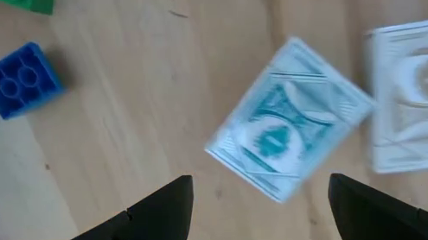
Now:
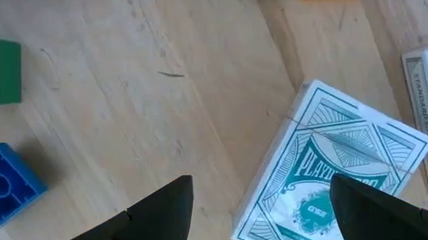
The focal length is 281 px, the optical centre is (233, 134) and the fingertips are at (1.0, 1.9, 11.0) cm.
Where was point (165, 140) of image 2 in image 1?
[164, 68]
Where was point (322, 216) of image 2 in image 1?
[276, 145]
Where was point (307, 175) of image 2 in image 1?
[272, 111]
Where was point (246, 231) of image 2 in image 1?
[218, 146]
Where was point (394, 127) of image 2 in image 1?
[345, 86]
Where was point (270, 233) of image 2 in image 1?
[235, 151]
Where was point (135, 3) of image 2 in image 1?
out of view
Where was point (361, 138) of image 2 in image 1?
[320, 90]
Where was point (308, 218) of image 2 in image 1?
[265, 145]
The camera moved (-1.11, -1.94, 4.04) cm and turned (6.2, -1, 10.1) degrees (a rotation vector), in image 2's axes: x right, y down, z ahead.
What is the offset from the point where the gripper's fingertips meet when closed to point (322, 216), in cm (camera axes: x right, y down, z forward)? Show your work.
Same point in image 1: (276, 145)
Lens distortion: small
With the camera's turn undone = (276, 145) rotated by (-6.2, 1, -10.1) degrees = (285, 167)
Disparity in y = 167 - 216 = -49 px
Pixels from centre = 167 - 134 = 33 px
Depth = (focal length * move down - pixels from centre * move ahead) / disparity = (281 * (-1.94) - 33 * 4.04) / (-49) = (-545.14 - 133.32) / (-49) = -678.46 / (-49) = 13.8 cm
Right of the camera = (x - centre x) * depth / focal length = (322 - 233) * 13.8 / 281 = 4.4 cm
Down from the camera = (y - centre y) * depth / focal length = (216 - 134) * 13.8 / 281 = 4.0 cm
From the fingertips = (right, down, depth) - fingertips = (4.4, 4.0, 13.8) - (1.0, 1.9, 11.0) = (3.4, 2.1, 2.8) cm
Between the fingers? no
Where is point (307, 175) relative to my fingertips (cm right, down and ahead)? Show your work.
Same point in image 1: (272, 111)
Lens distortion: small
With the camera's turn undone = (272, 111) rotated by (-6.2, 1, -10.1) degrees = (275, 134)
Disparity in y = 134 - 175 = -41 px
Pixels from centre = 134 - 134 = 0 px
Depth = (focal length * move down - pixels from centre * move ahead) / disparity = (281 * (-1.94) - 0 * 4.04) / (-41) = (-545.14 - 0) / (-41) = -545.14 / (-41) = 13.3 cm
Right of the camera = (x - centre x) * depth / focal length = (307 - 233) * 13.3 / 281 = 3.5 cm
Down from the camera = (y - centre y) * depth / focal length = (175 - 134) * 13.3 / 281 = 1.9 cm
From the fingertips = (right, down, depth) - fingertips = (3.5, 1.9, 13.3) - (1.0, 1.9, 11.0) = (2.5, 0.0, 2.3) cm
Between the fingers? no
